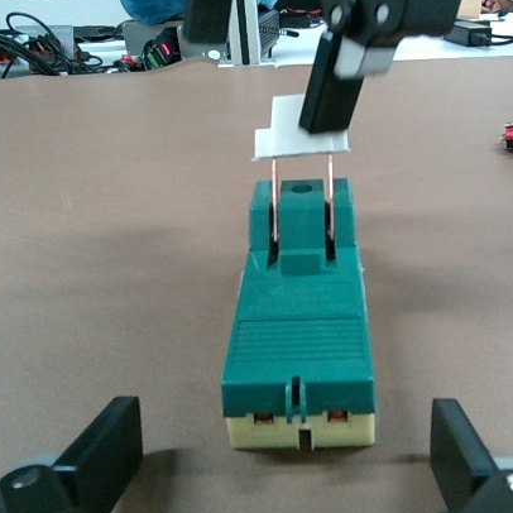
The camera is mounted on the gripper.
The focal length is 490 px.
* **closest between the green switch at x=301, y=336 and the raised white lever at x=302, y=133:** the green switch
* **width across the green switch at x=301, y=336:** 4.3 cm
